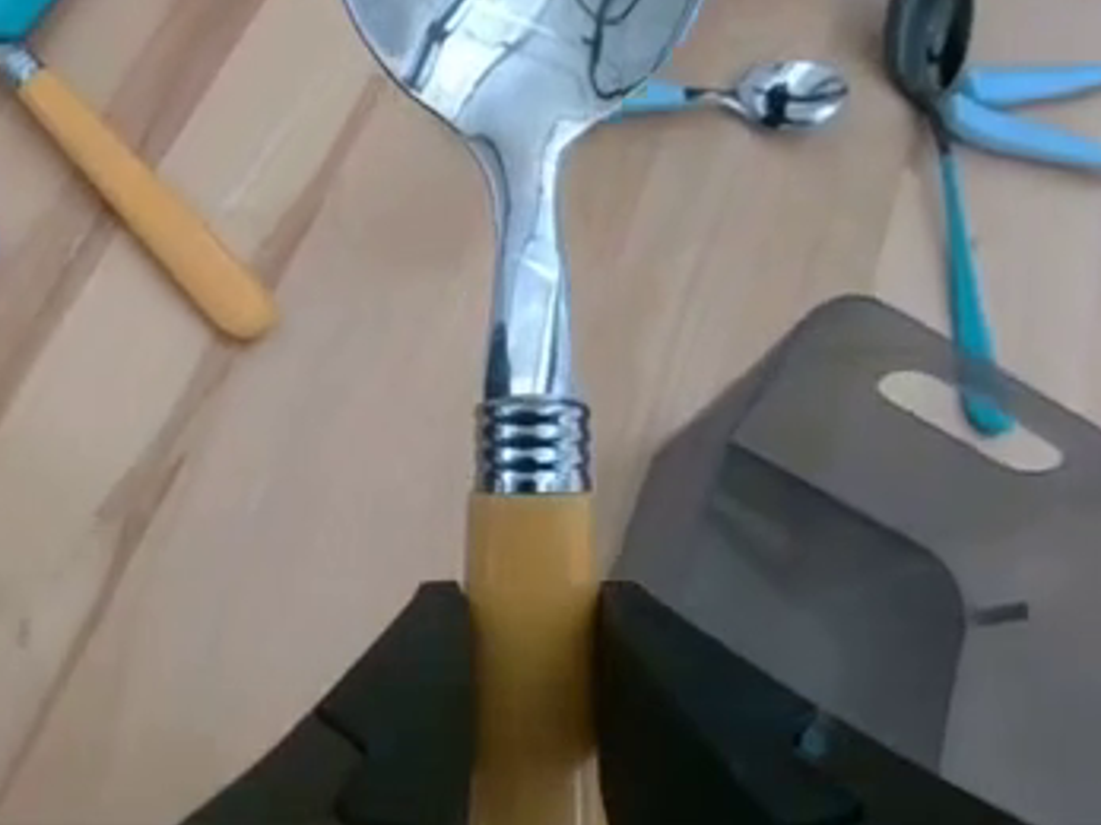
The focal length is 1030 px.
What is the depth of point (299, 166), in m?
0.318
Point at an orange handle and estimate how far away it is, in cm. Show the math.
Location: (233, 296)
Opposite edges: (27, 80), (264, 332)
Span in pixels = sqrt((264 - 27)^2 + (332 - 80)^2) = 346 px
Physical span: about 9.9 cm
Distance from the camera = focal length * physical span / span in pixels = 1030 * 9.9 / 346 = 29.5 cm
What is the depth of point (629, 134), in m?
0.358
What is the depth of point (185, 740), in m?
0.262
